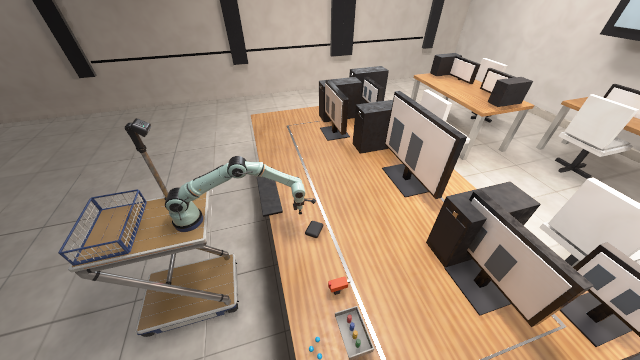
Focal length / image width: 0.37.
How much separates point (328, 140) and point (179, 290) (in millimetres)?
1851

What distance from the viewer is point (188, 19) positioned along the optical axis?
4.530 m

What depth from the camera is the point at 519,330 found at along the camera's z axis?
1268mm

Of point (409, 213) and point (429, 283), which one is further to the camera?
point (409, 213)

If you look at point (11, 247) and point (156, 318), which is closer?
point (156, 318)

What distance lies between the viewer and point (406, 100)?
1.920m

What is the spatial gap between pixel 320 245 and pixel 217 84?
4.937m

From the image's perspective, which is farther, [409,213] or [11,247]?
[11,247]

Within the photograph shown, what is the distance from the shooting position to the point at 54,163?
12.193ft

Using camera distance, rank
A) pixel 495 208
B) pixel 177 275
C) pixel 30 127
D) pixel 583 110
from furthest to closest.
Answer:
1. pixel 30 127
2. pixel 583 110
3. pixel 177 275
4. pixel 495 208

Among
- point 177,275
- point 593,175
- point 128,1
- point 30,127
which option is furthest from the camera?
point 30,127

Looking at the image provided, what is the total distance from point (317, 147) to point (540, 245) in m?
1.897

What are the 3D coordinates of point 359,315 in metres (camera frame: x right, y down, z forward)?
(0.205, 0.702, 1.296)

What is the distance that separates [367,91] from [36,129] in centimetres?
588.7

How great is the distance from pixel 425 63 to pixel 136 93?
21.845ft

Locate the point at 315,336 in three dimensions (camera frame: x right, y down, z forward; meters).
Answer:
(-0.023, 0.783, 1.252)

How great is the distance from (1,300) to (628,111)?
6.298m

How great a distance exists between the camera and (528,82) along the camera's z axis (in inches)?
125.42

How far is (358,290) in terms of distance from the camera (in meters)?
1.430

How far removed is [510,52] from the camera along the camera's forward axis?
5137mm

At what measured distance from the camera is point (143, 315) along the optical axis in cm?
193.8

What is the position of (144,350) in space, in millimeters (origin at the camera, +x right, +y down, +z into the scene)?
(-1320, 1282, 1881)

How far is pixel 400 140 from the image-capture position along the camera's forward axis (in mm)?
2086
